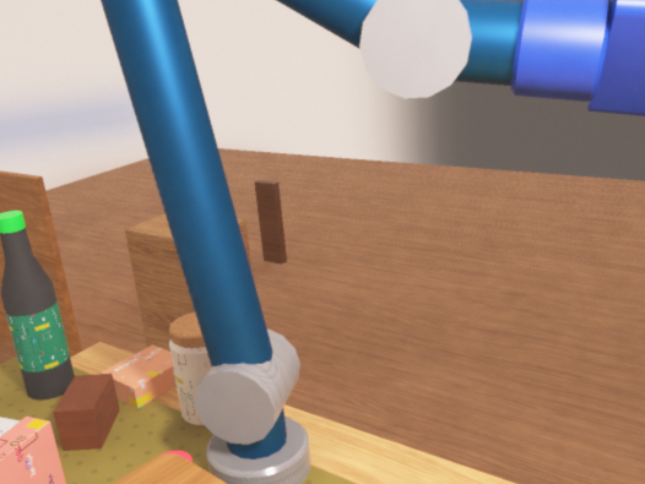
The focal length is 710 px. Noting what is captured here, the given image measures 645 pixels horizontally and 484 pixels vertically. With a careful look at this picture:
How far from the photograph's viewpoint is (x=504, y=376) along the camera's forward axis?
8.419 ft

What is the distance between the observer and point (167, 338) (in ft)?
8.791

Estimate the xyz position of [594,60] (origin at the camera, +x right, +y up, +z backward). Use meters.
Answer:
(0.179, 0.119, -0.473)

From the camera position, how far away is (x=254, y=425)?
0.633 meters

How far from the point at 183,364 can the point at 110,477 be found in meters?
0.133

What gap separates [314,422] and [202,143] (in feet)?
1.159

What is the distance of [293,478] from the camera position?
2.178ft

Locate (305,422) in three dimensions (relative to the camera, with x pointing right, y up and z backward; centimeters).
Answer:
(-1.8, -19.9, -77.8)

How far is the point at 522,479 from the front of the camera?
204.5cm

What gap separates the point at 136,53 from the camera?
0.548m

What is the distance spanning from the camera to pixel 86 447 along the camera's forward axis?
2.483 feet

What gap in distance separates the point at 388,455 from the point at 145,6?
477 mm

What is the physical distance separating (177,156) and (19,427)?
301 mm

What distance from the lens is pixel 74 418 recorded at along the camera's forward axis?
744 mm

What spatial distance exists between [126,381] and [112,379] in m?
0.026

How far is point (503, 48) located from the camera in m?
0.493

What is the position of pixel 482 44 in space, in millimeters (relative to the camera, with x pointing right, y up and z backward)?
(111, 137, -496)
